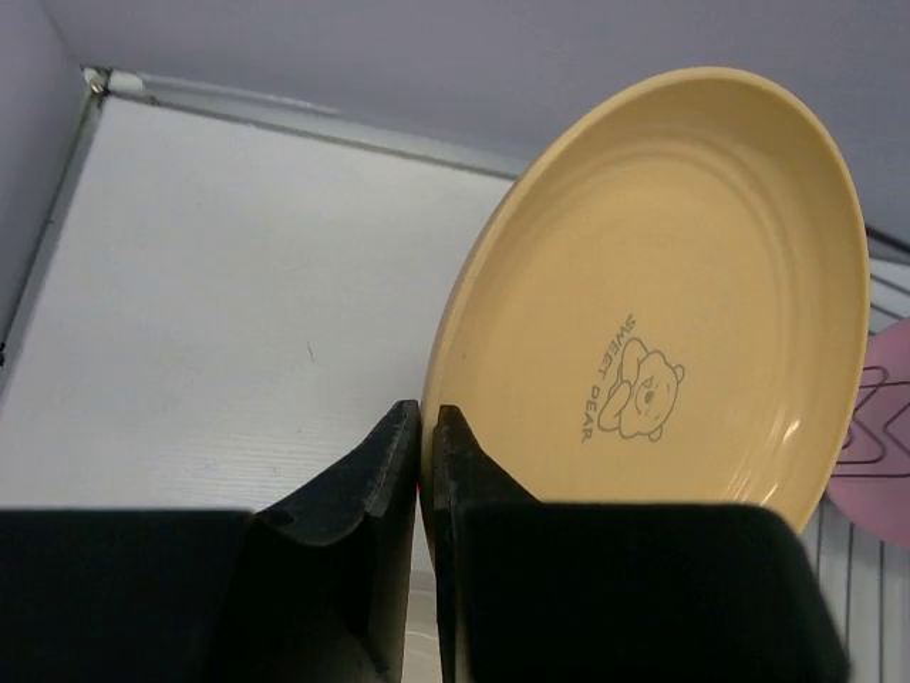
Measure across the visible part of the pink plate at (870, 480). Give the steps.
Physical span ≈ 14.4 cm
Opposite edges: (868, 345), (868, 530)
Span in the image = 530 − 345 = 185 px
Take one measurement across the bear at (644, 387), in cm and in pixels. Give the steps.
Physical span ≈ 3.2 cm
Opposite edges: (626, 437), (658, 352)
Span in the image = √((658 − 626)² + (437 − 352)²) = 91 px
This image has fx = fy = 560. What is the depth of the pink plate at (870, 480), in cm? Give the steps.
Distance = focal length × physical span / span in the image = 560 × 14.4 / 185 = 43.6 cm
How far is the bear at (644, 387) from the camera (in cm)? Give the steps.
Distance = focal length × physical span / span in the image = 560 × 3.2 / 91 = 19.7 cm
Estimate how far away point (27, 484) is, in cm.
35.6
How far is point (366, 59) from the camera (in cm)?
44.5
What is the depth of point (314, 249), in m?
0.45
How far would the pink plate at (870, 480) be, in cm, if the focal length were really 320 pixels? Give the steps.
Distance = focal length × physical span / span in the image = 320 × 14.4 / 185 = 24.9 cm
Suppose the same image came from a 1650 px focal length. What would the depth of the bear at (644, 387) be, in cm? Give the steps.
Distance = focal length × physical span / span in the image = 1650 × 3.2 / 91 = 58.0 cm
